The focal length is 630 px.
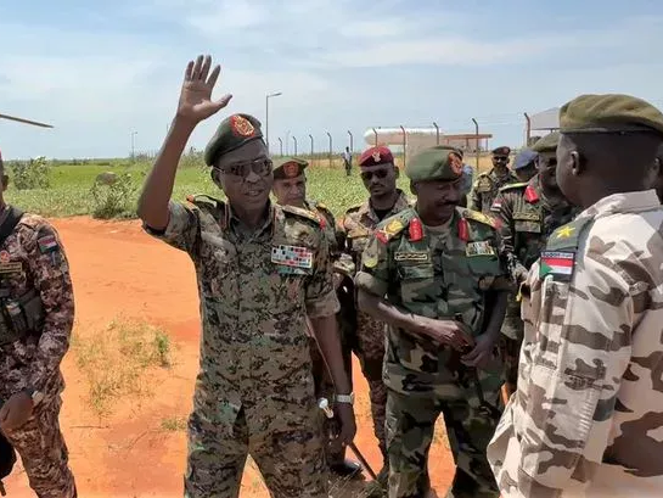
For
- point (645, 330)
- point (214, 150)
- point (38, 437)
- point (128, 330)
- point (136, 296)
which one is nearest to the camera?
point (645, 330)

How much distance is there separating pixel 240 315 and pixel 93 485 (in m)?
2.32

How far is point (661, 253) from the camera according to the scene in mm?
1471

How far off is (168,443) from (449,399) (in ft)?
7.99

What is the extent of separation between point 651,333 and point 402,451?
1.84m

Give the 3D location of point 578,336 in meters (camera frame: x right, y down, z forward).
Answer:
(0.57, 0.20, 1.49)

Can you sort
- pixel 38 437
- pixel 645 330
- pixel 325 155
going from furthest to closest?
pixel 325 155 → pixel 38 437 → pixel 645 330

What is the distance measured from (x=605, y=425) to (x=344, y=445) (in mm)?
1422

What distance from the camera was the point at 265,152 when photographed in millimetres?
2509

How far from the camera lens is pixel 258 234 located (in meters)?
2.57

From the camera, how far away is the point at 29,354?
119 inches

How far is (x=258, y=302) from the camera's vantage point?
8.32 feet

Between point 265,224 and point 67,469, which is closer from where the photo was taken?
point 265,224

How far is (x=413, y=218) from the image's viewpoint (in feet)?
10.4

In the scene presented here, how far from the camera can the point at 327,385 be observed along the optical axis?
4189 millimetres

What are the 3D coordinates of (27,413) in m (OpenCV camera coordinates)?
(-1.39, 0.75, 2.85)

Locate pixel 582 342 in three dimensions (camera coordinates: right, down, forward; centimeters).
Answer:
(58, 22, 149)

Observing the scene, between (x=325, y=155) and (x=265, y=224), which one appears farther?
(x=325, y=155)

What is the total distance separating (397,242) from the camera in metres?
3.12

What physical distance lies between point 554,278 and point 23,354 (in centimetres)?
252

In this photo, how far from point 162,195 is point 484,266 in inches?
63.4

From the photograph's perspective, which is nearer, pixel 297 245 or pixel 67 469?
pixel 297 245

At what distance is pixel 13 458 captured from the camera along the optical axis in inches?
122
